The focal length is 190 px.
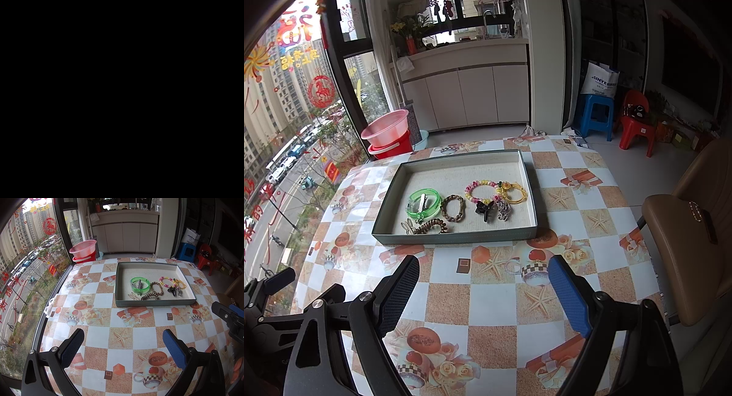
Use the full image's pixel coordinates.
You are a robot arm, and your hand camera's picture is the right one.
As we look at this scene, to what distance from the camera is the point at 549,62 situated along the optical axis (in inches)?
39.89

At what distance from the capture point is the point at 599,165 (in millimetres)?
395

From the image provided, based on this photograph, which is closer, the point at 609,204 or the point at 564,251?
the point at 564,251

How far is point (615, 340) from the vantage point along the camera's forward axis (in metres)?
0.17

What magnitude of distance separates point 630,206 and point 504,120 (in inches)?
50.40

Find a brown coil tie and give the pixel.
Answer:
(429, 225)

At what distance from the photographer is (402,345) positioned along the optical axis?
0.20 metres

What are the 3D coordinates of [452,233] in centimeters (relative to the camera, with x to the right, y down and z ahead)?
(-4.6, 3.9, 28.1)

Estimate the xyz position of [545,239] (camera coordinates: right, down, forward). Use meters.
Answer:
(0.102, 0.052, 0.295)

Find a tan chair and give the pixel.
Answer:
(683, 253)

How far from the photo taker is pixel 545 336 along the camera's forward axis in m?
0.20

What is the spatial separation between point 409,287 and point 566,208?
0.31 m

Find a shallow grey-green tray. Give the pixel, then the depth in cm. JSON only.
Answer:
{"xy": [455, 238], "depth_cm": 29.3}

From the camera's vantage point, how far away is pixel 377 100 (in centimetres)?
132.7

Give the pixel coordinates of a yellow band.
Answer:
(516,192)

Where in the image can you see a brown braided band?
[452,208]

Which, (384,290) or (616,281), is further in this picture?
(616,281)

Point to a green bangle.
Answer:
[423,203]

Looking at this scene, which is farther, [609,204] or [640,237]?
[609,204]

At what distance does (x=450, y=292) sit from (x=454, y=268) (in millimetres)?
40

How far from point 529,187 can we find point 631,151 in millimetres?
1698

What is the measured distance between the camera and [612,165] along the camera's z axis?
3.931ft

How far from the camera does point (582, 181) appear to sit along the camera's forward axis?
0.37 metres
